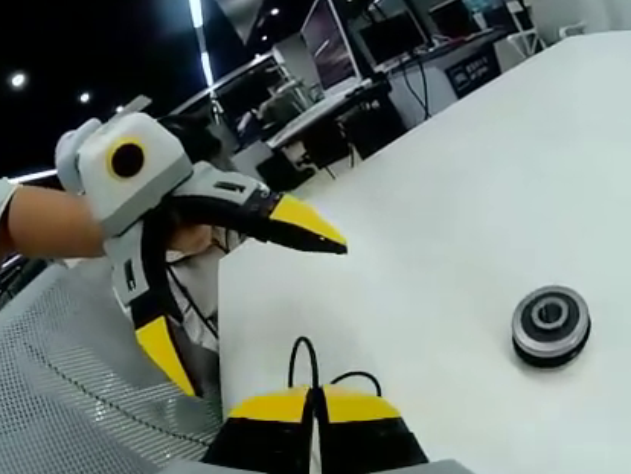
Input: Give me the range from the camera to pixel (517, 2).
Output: 1369 millimeters
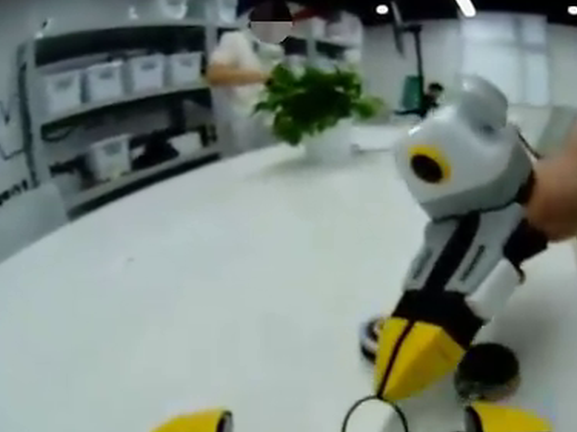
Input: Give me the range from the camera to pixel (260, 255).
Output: 412 millimeters
